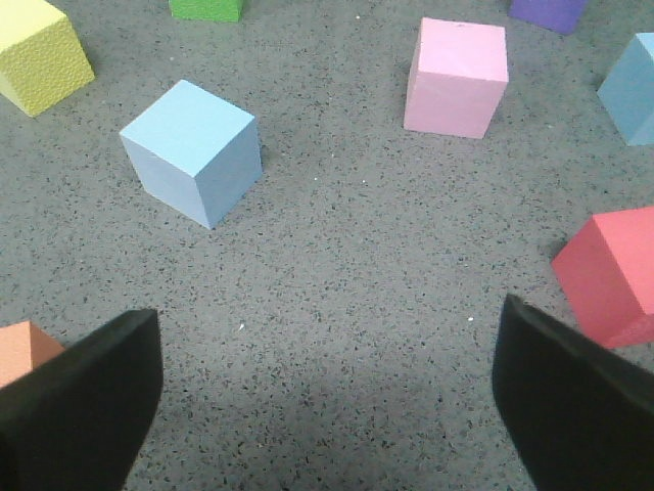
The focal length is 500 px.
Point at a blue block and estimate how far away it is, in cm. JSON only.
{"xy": [631, 74], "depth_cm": 38.5}
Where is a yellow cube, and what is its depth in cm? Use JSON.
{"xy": [35, 56], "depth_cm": 36.4}
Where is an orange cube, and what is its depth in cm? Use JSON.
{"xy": [27, 347], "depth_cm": 23.5}
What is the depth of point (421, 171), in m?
0.377
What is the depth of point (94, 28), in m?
0.450
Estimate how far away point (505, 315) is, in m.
0.100
